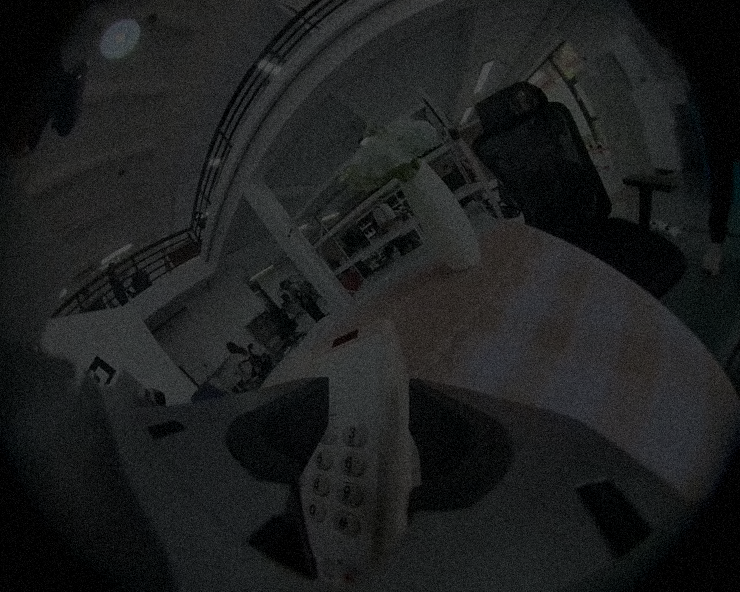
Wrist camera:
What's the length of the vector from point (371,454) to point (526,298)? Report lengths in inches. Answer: 7.7 in
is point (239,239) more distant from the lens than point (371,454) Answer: yes
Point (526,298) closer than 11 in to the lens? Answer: yes
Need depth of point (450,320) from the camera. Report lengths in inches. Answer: 8.0 in
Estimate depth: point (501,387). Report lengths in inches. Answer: 4.0 in
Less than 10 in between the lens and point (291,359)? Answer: yes
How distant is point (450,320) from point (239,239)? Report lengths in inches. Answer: 171.6 in
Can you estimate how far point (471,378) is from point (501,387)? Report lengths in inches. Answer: 1.1 in
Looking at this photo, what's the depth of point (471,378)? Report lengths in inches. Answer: 5.0 in
